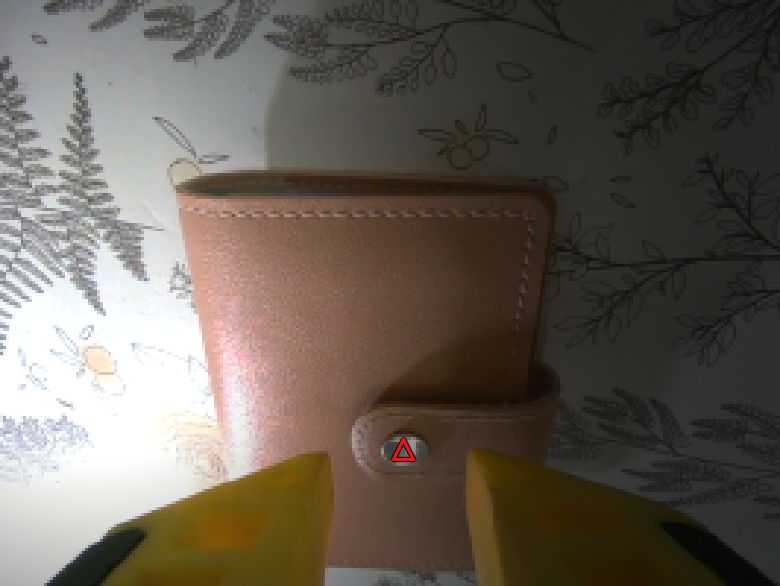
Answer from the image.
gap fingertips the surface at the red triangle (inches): 0.2
